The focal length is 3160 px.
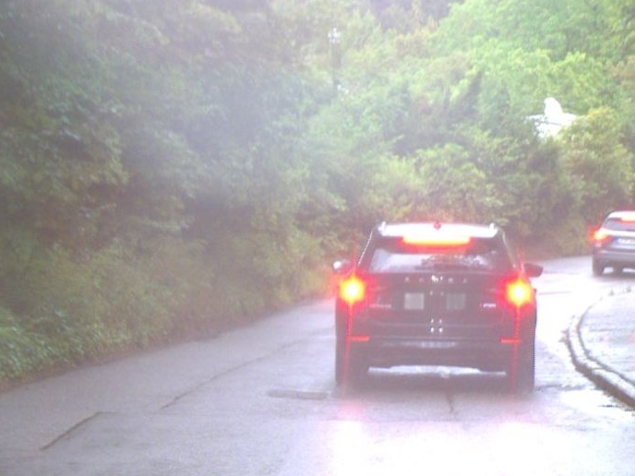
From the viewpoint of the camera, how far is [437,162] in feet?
253

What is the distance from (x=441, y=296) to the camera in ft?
86.6

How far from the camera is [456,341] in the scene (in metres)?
26.3

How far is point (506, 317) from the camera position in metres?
26.4

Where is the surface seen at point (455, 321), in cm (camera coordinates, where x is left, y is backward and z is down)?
(-115, -2637, 69)

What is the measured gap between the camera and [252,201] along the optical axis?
154 ft

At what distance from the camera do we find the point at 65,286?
30404mm

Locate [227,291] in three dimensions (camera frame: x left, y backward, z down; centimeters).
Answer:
(120, -4219, 71)

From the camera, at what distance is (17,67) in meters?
28.2

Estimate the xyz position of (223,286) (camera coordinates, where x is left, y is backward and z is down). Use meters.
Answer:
(1.24, -41.69, 0.64)

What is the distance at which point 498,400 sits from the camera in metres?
24.5

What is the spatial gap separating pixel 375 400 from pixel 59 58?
5998mm

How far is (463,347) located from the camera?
26463mm
